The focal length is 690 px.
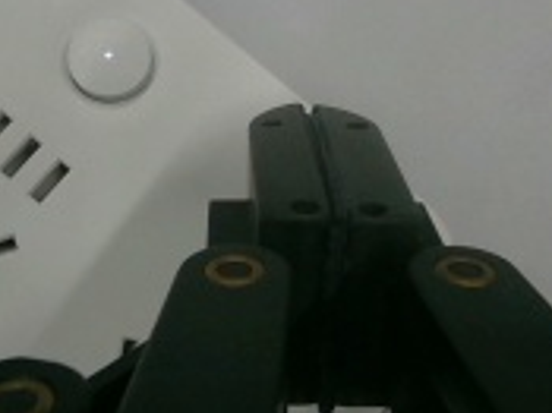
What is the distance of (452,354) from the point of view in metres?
0.064

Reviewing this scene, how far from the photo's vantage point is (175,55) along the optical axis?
0.388 ft

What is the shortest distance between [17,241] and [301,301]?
0.178 feet

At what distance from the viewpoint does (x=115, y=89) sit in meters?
0.115

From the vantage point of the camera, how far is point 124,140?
0.378ft

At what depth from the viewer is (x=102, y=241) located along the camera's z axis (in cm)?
11.3

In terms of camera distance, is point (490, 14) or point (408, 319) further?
point (490, 14)

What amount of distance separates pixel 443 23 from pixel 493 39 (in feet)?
0.041

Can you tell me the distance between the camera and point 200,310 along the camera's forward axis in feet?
0.227

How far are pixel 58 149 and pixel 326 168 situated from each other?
0.158 ft

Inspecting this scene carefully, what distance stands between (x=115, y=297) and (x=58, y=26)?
0.156 ft

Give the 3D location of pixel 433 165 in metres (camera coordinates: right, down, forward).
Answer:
(0.035, -0.009, 0.153)

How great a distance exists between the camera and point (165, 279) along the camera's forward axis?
114 mm

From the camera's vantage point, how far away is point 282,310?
0.069 meters

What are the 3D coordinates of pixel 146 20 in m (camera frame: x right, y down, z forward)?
(-0.023, -0.033, 0.118)

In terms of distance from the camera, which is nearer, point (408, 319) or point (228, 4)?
point (408, 319)

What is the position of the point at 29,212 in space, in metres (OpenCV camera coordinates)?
(-0.041, 0.001, 0.112)

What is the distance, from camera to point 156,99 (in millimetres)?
117

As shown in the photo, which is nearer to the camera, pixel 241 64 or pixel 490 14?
pixel 241 64

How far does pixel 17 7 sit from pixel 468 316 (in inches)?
3.58

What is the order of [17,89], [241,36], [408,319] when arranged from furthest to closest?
[241,36] > [17,89] > [408,319]

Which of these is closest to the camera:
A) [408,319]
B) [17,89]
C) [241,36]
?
[408,319]
